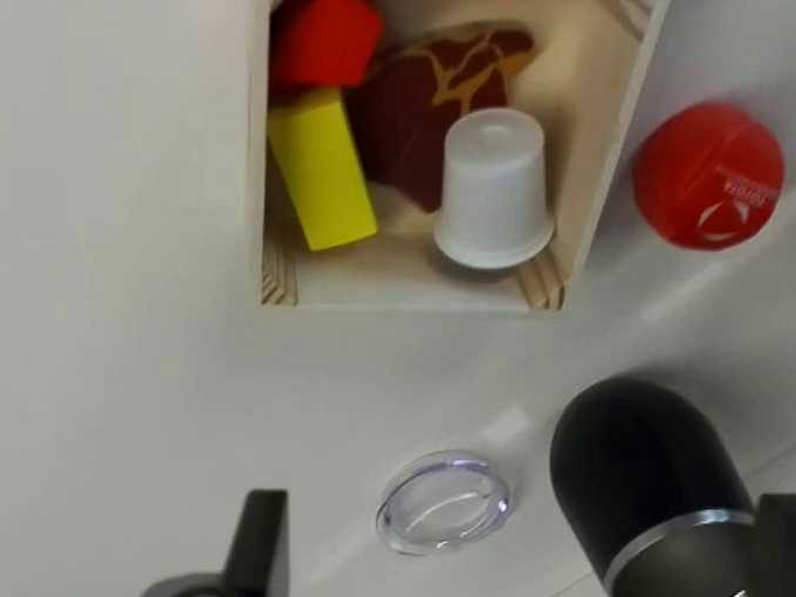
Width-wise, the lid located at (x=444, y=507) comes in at 7.9 centimeters.
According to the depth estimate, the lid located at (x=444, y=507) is 51.6 centimeters from the camera.
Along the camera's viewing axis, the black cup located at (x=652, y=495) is 39.3 centimeters out.
